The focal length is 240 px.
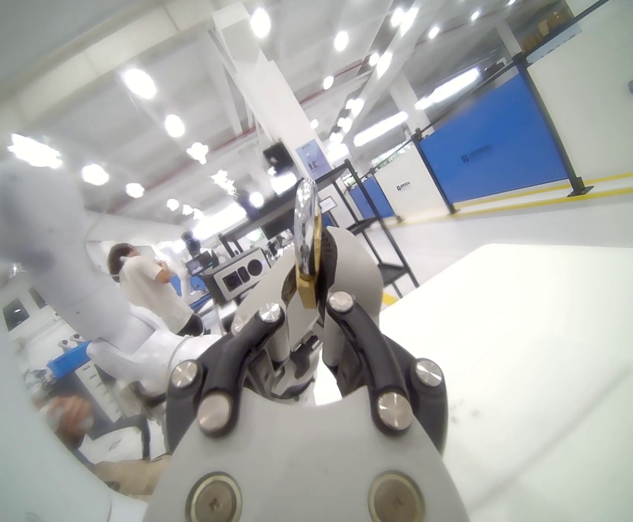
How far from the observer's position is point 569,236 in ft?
4.535

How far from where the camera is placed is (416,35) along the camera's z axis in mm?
4326

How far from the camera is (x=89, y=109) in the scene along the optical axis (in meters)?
2.902

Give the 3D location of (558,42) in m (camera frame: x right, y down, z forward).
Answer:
(1.544, -1.334, 1.323)

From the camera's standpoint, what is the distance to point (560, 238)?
1.427 meters

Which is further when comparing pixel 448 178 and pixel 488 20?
pixel 488 20

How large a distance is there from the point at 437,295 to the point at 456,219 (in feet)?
8.323

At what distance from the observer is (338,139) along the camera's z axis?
6339 millimetres

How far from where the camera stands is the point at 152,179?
494.3cm

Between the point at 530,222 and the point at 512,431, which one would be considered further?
the point at 530,222

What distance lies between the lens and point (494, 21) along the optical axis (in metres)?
4.765

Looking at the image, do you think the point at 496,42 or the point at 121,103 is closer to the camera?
the point at 121,103

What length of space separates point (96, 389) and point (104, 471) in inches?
103.52

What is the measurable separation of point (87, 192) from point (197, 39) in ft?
10.800

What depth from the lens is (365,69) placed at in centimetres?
515.1

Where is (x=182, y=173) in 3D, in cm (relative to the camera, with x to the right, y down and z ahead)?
(-300.6, -171.1, 521.9)

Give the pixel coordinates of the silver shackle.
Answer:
(305, 222)

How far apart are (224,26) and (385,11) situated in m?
3.196
